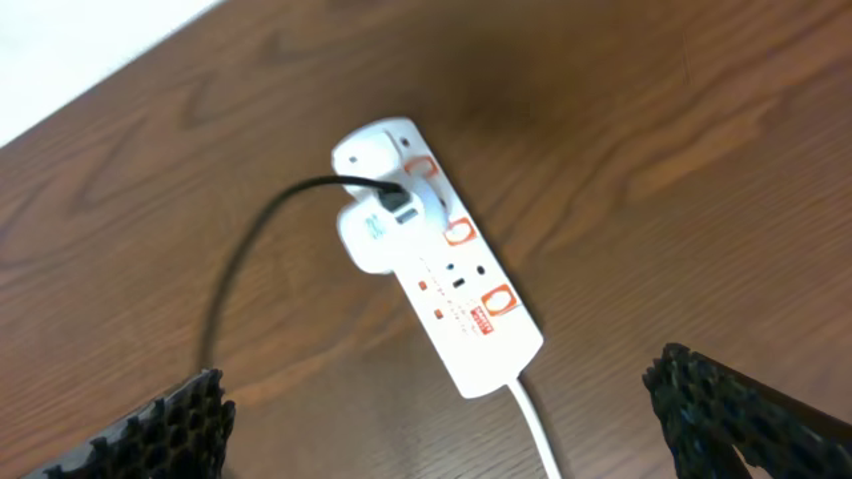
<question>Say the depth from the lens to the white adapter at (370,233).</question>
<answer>Roughly 27.2cm from the viewpoint.</answer>
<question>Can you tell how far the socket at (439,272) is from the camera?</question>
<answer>Roughly 29.3cm.</answer>
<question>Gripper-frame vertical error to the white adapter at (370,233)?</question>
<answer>Shift 4.0cm down.</answer>
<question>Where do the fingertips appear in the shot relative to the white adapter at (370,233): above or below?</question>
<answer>In the shot, the fingertips are below the white adapter at (370,233).</answer>
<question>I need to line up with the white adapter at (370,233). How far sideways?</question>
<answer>My estimate is 3.3cm to the left.</answer>
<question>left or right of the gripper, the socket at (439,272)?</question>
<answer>I'm going with right.</answer>
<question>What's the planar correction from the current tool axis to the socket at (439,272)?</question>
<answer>Move the gripper 1.1cm to the right and 7.2cm down.</answer>
